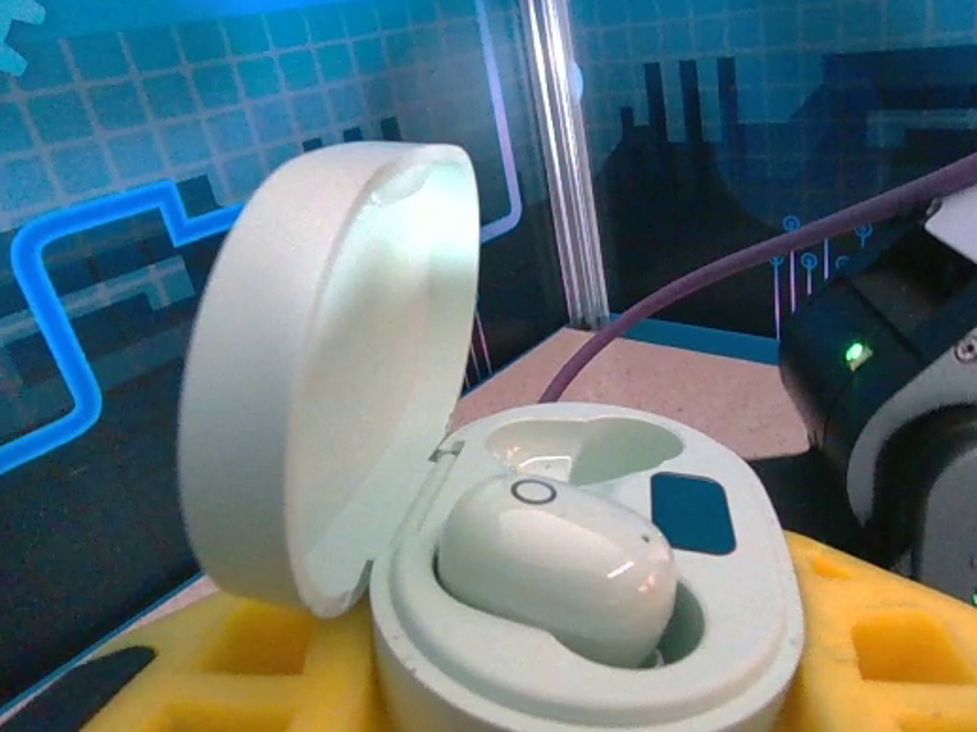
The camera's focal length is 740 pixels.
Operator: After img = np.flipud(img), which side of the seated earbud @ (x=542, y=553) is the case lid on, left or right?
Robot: Left
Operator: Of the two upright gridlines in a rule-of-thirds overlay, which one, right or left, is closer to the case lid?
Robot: Left
